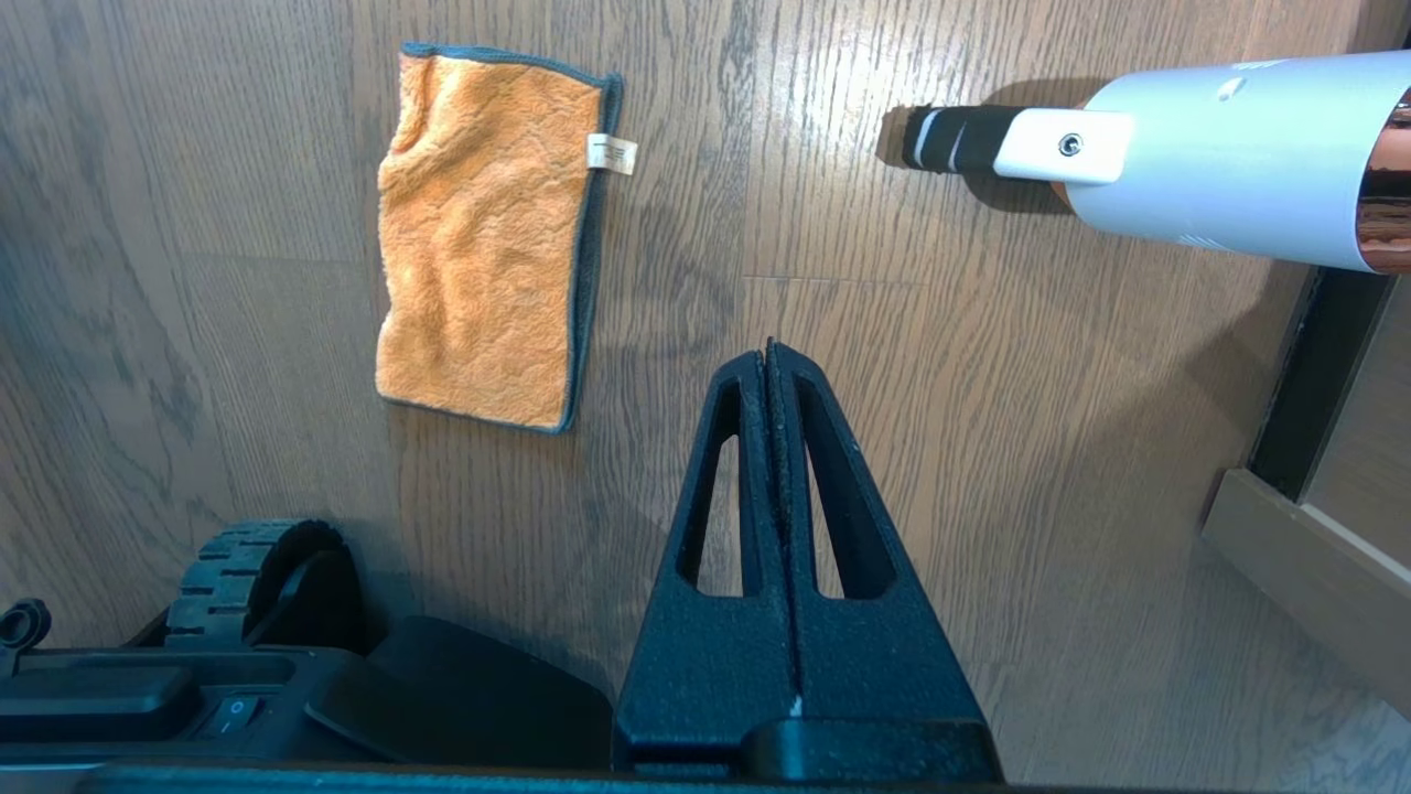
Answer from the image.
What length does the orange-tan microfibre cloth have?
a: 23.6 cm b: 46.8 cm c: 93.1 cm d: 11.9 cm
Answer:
a
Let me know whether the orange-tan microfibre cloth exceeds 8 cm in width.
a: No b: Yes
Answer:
b
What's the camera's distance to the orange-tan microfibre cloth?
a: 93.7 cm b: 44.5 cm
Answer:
b
